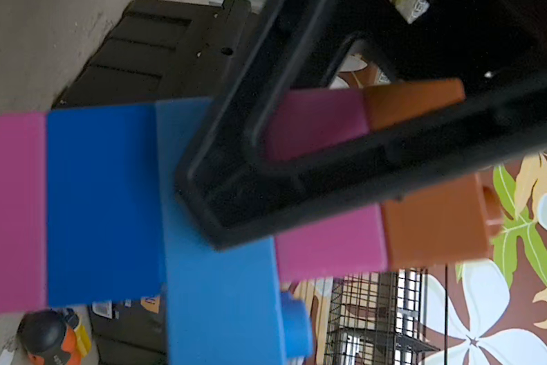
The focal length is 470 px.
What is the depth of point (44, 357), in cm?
33.8
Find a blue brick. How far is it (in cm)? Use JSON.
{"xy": [104, 217], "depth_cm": 7.9}
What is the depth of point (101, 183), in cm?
8.0
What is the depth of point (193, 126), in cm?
8.3
